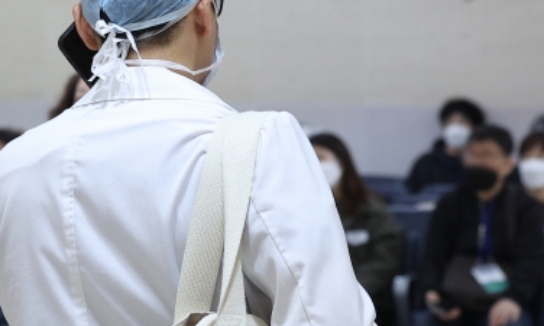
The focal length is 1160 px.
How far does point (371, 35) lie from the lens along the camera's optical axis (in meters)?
9.60

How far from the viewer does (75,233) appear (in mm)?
1551

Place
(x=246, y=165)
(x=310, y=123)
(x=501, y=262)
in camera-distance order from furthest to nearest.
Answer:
(x=310, y=123) → (x=501, y=262) → (x=246, y=165)

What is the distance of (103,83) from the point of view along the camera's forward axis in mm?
1612

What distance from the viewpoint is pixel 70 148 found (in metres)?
1.56

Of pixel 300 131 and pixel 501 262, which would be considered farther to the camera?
pixel 501 262

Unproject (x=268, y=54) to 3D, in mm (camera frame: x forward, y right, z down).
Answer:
(9695, -30, -908)

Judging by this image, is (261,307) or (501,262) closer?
(261,307)

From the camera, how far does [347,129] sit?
964cm

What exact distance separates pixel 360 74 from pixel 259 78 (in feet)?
2.78

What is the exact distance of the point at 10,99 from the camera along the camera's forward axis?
9.89 meters

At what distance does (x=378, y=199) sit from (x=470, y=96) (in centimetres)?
376

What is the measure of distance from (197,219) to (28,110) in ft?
28.3

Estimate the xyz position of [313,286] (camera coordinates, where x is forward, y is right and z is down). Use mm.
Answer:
(1425, 50, 150)

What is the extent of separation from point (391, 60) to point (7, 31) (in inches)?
129

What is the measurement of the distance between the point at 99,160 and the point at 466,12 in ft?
27.0

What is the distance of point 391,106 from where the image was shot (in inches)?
379

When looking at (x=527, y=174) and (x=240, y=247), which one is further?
(x=527, y=174)

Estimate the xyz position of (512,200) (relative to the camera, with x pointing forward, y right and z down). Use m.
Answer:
(5.75, 1.19, 0.19)

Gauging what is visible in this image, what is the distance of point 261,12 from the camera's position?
9.68 metres

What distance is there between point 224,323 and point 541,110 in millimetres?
8327

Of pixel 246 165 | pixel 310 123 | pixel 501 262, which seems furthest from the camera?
pixel 310 123

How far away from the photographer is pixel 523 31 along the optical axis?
9416 millimetres
